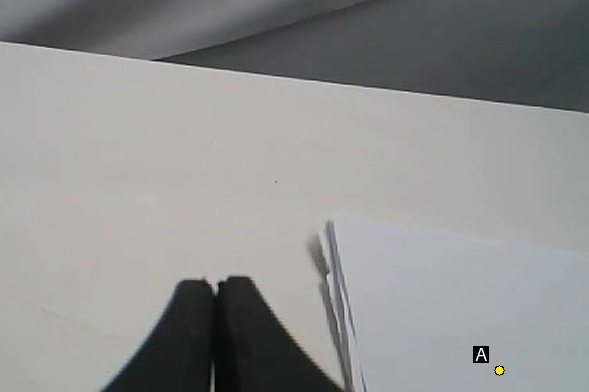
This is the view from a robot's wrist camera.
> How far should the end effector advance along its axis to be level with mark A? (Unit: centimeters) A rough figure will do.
21cm
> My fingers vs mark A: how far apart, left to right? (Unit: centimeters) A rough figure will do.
16cm to the right
